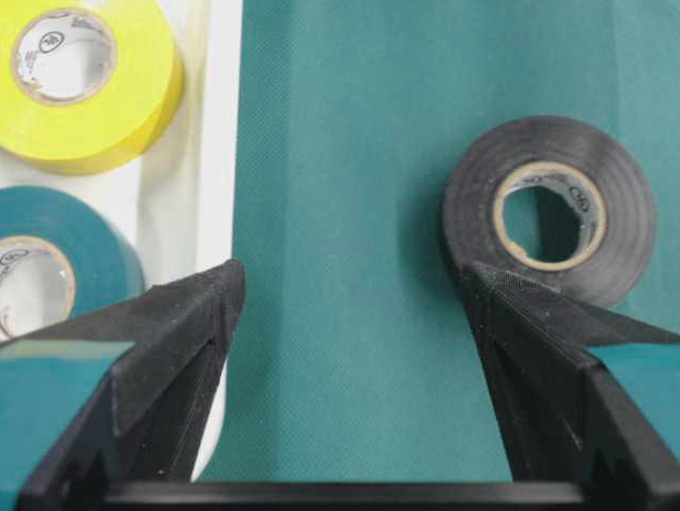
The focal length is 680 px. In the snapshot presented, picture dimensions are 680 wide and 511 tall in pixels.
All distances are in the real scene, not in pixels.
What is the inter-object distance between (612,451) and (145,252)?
186mm

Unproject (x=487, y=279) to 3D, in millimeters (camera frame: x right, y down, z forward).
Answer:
(31, 5, 143)

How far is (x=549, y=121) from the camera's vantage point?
23.0cm

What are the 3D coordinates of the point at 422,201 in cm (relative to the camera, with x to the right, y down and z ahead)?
(3.0, -1.9, 24.5)

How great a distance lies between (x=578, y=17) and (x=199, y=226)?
0.166 m

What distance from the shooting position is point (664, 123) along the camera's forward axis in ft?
0.824

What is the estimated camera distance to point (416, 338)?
0.770ft

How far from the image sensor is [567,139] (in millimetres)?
229

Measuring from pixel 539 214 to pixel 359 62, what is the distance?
0.086m

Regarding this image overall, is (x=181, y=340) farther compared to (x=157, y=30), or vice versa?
(x=157, y=30)

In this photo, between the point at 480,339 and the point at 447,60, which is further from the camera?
the point at 447,60

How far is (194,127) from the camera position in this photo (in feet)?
0.810

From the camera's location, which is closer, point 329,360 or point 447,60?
point 329,360

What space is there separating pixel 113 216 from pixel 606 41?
7.62 inches

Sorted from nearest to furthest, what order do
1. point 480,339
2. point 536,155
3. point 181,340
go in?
point 181,340, point 480,339, point 536,155

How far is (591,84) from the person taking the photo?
0.834ft

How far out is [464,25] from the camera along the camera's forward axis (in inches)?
10.18

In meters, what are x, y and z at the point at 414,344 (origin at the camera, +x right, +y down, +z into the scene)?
(0.025, 0.030, 0.234)

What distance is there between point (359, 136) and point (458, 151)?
0.036m

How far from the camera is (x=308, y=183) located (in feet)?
0.803

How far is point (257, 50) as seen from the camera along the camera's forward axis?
0.835 feet

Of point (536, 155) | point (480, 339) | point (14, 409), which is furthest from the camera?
point (536, 155)

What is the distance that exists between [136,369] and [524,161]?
16.2cm
